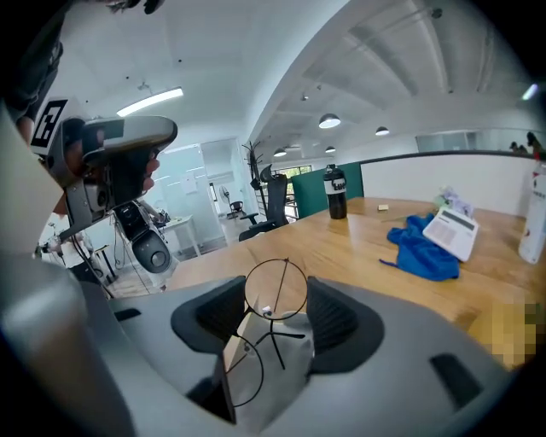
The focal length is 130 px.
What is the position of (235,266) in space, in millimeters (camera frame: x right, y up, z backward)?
(-102, -134, -317)

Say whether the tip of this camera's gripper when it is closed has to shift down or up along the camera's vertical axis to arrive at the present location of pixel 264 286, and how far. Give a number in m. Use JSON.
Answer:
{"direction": "down", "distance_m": 0.084}

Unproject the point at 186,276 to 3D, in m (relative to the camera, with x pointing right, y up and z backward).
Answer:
(-0.245, -0.172, -0.300)

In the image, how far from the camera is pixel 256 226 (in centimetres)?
107.4

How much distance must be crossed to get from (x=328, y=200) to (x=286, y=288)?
14.88 inches

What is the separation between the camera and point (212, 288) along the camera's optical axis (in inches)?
2.68

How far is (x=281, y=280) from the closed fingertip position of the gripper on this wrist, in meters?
0.15

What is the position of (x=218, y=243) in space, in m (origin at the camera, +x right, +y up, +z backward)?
(-1.289, -0.658, -2.836)

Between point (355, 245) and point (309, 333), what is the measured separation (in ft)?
0.76

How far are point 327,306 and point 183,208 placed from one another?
11.435 feet

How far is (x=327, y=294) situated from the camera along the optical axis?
66 millimetres

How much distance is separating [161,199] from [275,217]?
2.94 metres

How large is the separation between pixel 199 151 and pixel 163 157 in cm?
86.9

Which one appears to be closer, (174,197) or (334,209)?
(334,209)

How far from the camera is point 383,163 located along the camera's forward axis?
51.6 cm

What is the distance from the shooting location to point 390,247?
0.23m

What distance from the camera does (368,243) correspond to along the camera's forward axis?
0.884 ft

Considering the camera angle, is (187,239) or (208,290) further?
(187,239)

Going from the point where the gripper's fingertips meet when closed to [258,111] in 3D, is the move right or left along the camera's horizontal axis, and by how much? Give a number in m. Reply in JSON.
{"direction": "left", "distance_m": 0.266}

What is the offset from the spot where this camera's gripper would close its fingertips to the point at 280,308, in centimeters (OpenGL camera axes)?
(1.6, -9.2, -6.9)

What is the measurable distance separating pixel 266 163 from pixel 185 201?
333.6cm

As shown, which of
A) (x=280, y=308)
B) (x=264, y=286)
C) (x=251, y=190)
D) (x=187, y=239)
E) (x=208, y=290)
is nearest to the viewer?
(x=208, y=290)

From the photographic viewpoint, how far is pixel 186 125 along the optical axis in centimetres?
215.4

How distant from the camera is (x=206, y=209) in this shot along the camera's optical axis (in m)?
3.00

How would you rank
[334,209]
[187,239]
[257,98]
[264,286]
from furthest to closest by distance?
1. [187,239]
2. [257,98]
3. [334,209]
4. [264,286]

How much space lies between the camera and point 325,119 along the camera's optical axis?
2281 mm

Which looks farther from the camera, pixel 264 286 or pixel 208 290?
pixel 264 286
